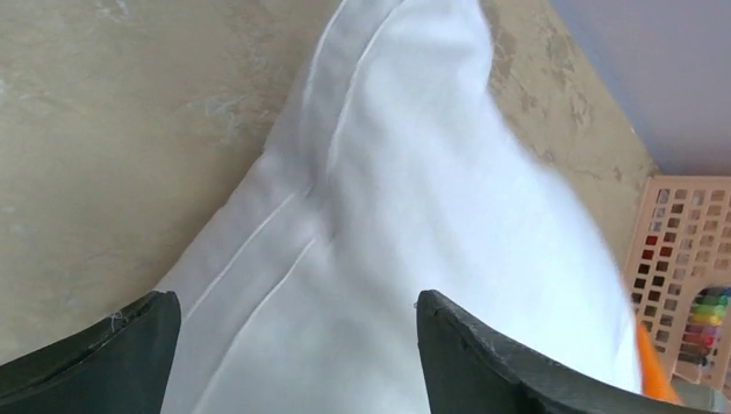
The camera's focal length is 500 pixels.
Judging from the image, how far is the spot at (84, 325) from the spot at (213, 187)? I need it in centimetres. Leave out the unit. 12.5
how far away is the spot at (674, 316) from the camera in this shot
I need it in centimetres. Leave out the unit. 64.8
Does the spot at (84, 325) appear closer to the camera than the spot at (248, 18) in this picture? yes
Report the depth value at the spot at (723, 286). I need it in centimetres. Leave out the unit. 62.6
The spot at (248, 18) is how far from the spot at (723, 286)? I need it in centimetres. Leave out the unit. 62.0
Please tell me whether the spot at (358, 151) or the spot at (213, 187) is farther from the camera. spot at (213, 187)
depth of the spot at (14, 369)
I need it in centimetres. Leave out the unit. 8.0
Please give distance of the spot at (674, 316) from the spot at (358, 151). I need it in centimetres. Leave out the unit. 58.6
